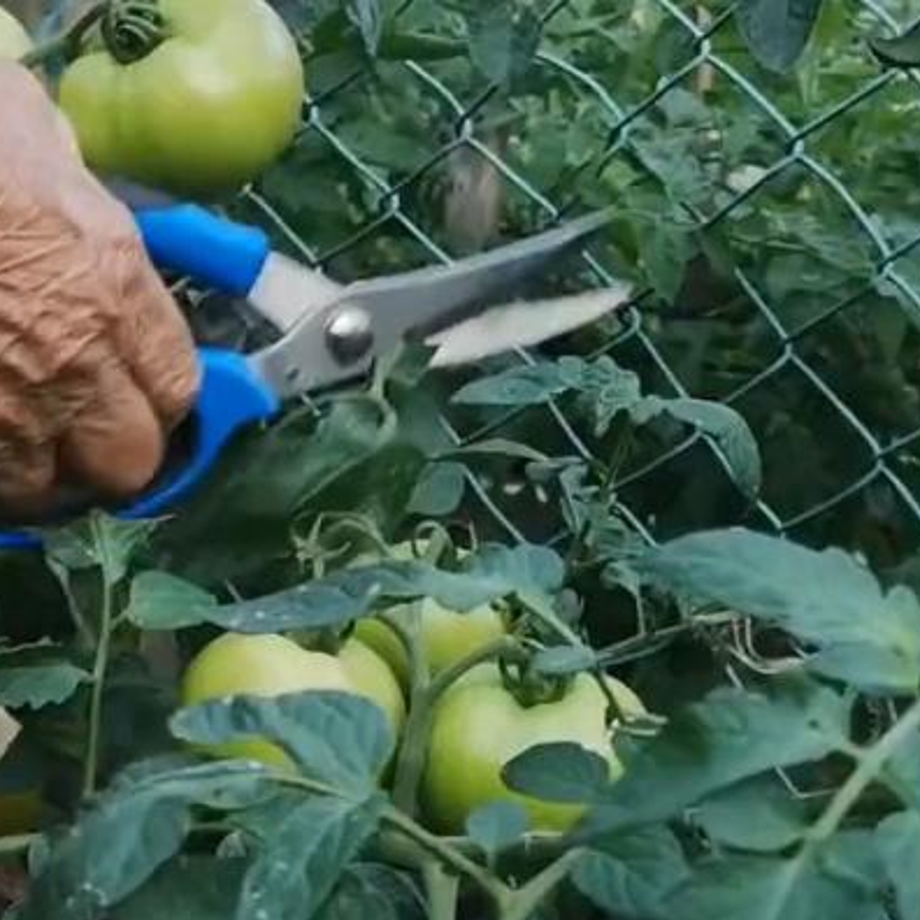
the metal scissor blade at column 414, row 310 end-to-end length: 9.0 cm
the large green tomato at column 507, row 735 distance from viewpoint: 95.5 cm
